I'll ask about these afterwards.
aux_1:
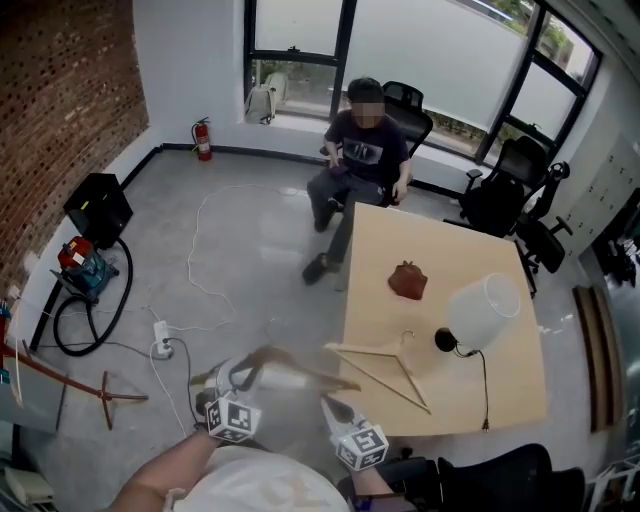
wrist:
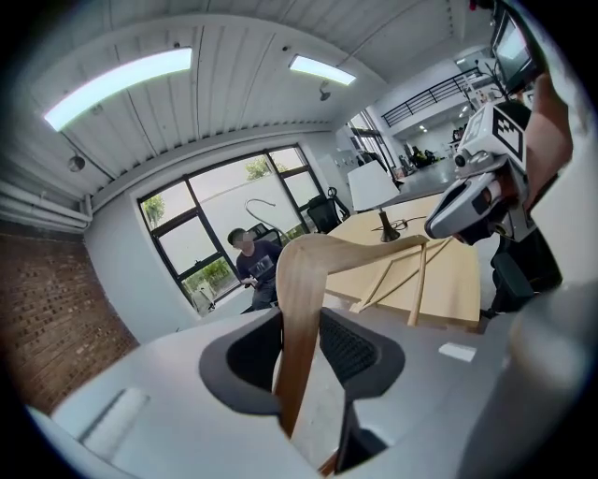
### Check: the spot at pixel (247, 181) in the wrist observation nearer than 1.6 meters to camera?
No.

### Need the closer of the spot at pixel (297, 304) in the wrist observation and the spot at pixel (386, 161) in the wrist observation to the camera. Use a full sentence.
Between the spot at pixel (297, 304) in the wrist observation and the spot at pixel (386, 161) in the wrist observation, the one more in the foreground is the spot at pixel (297, 304) in the wrist observation.

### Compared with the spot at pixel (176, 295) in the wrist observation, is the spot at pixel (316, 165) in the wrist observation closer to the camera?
No.

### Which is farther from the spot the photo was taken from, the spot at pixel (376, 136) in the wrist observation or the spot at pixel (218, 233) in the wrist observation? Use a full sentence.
Between the spot at pixel (376, 136) in the wrist observation and the spot at pixel (218, 233) in the wrist observation, the more distant from the lens is the spot at pixel (376, 136) in the wrist observation.

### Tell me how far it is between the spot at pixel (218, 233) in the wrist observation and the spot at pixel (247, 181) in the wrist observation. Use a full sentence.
The spot at pixel (247, 181) in the wrist observation lies at a distance from the spot at pixel (218, 233) in the wrist observation of about 1.16 meters.

